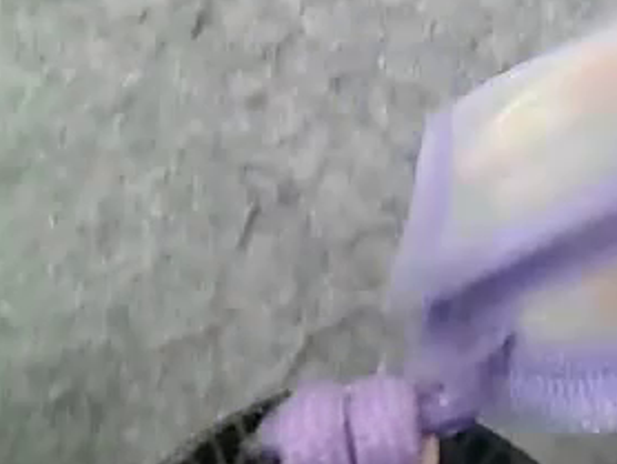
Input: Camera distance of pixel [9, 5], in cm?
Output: 32.4
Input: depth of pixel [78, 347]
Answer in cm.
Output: 28.0
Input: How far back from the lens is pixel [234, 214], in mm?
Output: 297
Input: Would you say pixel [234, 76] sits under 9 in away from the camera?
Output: No.
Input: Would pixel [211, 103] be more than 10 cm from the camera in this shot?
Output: Yes.
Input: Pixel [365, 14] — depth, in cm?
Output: 32.8
